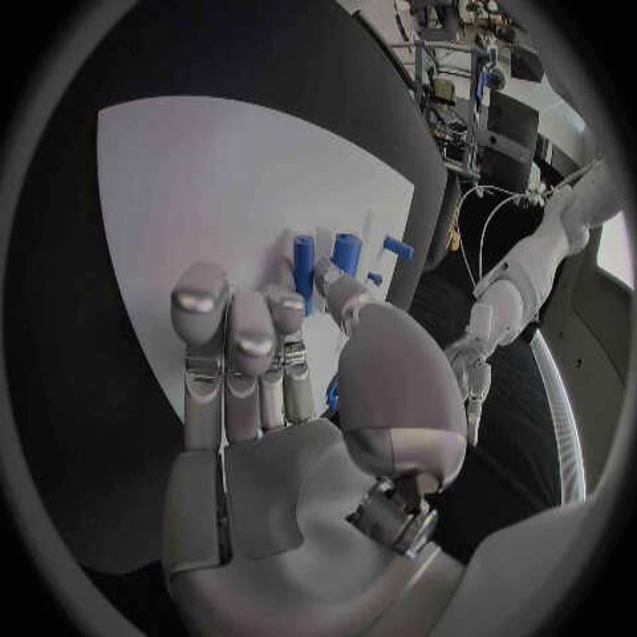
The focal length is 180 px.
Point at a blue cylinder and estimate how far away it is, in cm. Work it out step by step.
Pixel: (345, 255)
Edges: (333, 251), (359, 256)
Size in pixels = √((359 - 333)² + (256 - 251)²) = 26 px
Real size ≈ 2.1 cm
Distance = focal length · real size / size in pixels = 180 · 2.1 / 26 = 14.5 cm
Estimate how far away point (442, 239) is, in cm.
112.1
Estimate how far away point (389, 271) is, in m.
0.310
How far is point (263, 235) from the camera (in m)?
0.113
